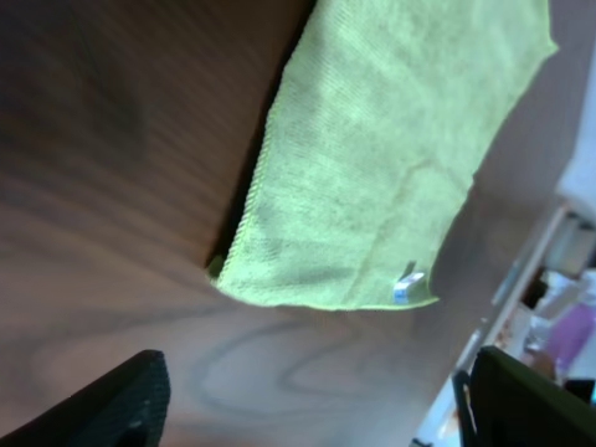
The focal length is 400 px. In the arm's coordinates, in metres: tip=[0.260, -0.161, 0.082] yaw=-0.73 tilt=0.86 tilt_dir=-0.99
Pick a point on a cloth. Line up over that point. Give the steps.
Cloth: pixel (406, 76)
Where the gripper would land: (117, 211)
Offset right in the image ≈ 0.185 m
Offset up in the image ≈ 0.007 m
Image right, in the arm's axes = (cos(yaw), sin(yaw)) = (cos(-0.73), sin(-0.73)) = (0.745, -0.667)
Image up, in the arm's axes = (-sin(yaw), cos(yaw)) = (0.667, 0.745)
Move = offset right × image right + offset up × image up = 0.185 × (0.745, -0.667) + 0.007 × (0.667, 0.745) = (0.142, -0.118) m
Goal = tip + move = (0.260, -0.161) + (0.142, -0.118) = (0.402, -0.279) m
Length of the move = √(0.142² + (-0.118)²) = 0.185 m
Lined up to begin with (within 0.02 m)? 0.185 ≥ 0.02, so no
